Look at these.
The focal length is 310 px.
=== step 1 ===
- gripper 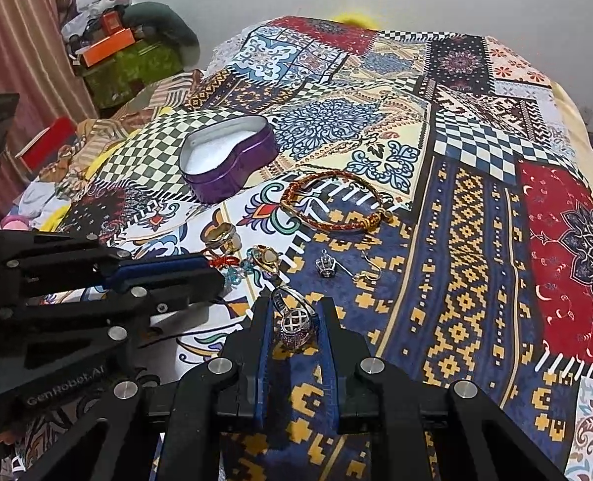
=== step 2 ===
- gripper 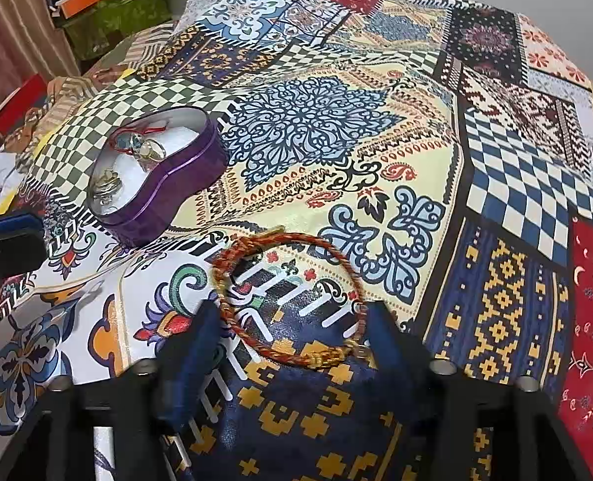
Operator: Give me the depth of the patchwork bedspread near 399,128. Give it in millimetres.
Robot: About 168 mm
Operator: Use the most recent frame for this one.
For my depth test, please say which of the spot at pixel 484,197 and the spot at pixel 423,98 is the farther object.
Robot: The spot at pixel 423,98
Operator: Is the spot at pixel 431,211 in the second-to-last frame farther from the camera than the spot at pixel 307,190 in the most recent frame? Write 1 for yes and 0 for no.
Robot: 1
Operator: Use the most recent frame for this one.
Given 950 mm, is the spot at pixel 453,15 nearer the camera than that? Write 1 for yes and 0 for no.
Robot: 1
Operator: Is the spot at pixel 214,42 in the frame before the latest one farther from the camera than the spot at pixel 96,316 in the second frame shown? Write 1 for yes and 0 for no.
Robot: 1
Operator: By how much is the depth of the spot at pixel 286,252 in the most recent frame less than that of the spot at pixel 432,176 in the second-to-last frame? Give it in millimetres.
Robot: 92 mm
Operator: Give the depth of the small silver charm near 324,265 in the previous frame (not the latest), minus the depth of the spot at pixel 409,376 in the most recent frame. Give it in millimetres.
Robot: 87 mm
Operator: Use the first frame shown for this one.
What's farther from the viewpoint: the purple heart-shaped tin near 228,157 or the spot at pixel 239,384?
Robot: The purple heart-shaped tin near 228,157
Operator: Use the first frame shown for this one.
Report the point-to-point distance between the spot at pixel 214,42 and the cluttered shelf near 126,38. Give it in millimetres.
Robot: About 505 mm
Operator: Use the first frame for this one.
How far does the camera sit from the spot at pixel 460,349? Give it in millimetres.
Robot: About 122 mm
